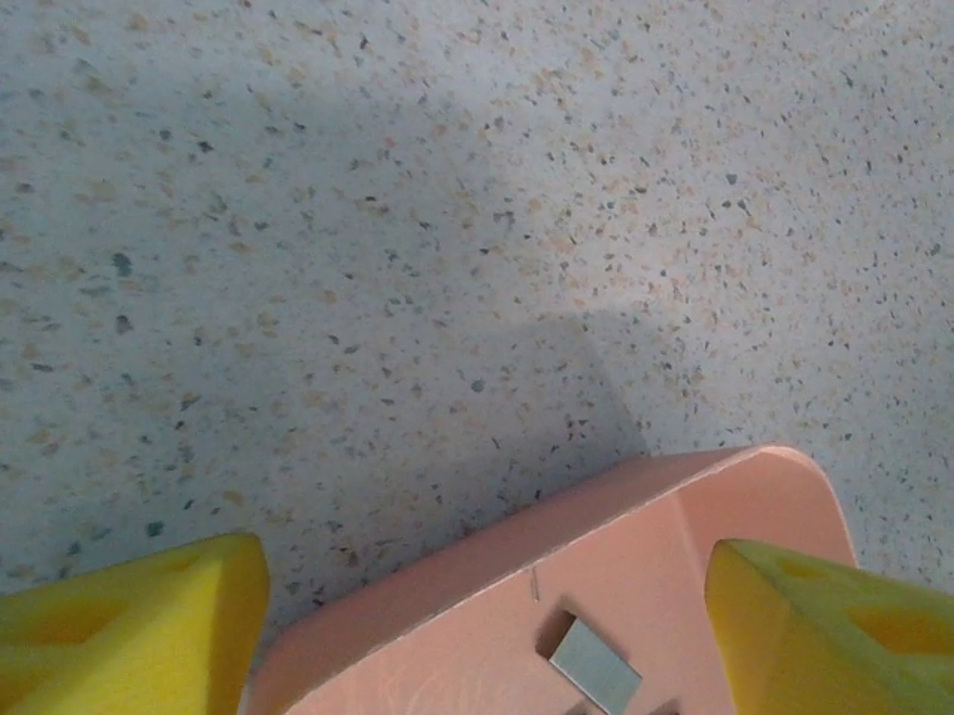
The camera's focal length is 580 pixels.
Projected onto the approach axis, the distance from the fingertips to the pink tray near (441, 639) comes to 0.8 inches.
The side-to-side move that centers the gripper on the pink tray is 0.4 inches to the left.
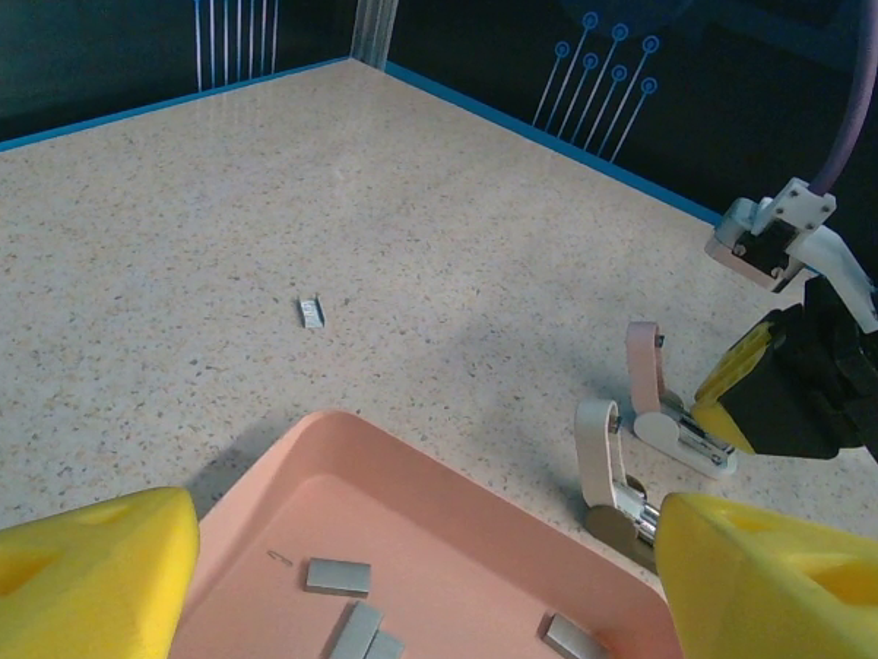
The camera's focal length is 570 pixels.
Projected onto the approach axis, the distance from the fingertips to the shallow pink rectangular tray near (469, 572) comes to 4.4 inches.
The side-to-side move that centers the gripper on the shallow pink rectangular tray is 0.8 inches to the right.
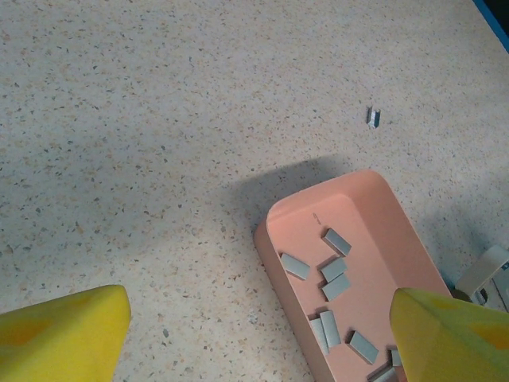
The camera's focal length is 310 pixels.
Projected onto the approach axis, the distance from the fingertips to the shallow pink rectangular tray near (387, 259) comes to 6.5 inches.
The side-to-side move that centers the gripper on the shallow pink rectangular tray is 4.8 inches to the right.
